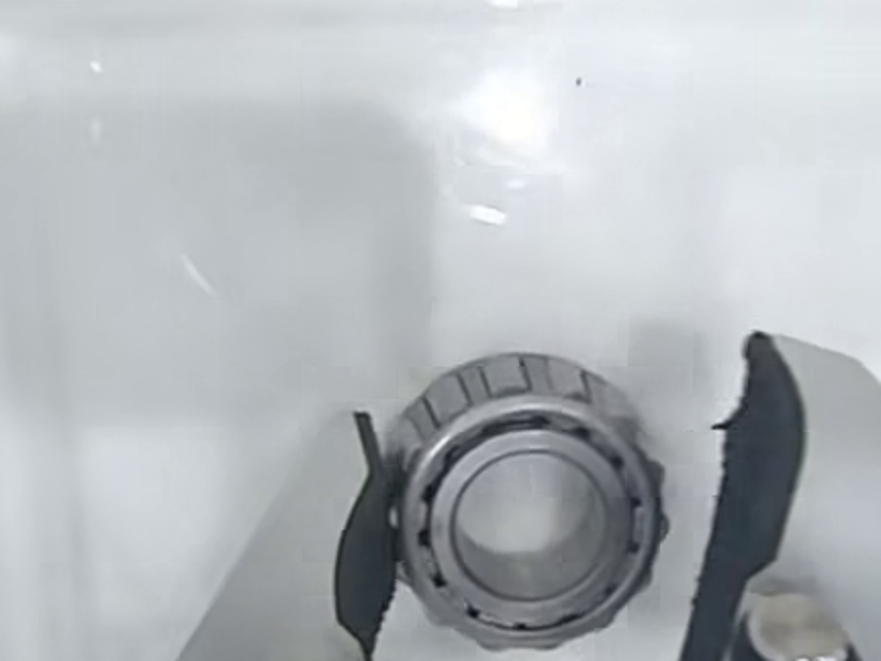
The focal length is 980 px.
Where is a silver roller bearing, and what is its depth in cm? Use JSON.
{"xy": [526, 533], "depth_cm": 12.8}
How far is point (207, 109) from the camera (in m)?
0.12
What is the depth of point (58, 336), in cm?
12.6
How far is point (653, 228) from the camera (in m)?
0.13
